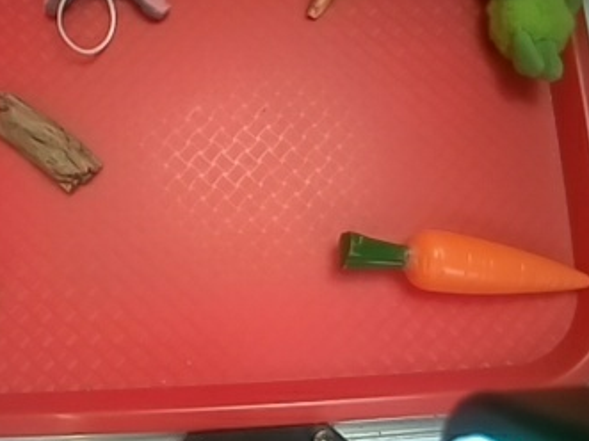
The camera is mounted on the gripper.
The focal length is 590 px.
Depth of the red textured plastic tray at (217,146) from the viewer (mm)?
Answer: 304
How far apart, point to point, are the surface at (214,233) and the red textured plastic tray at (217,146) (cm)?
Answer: 4.5
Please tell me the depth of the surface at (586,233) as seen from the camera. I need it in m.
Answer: 0.311
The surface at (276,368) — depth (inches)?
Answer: 11.6
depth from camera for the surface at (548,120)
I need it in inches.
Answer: 12.8
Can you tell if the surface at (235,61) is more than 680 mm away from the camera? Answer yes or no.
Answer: no
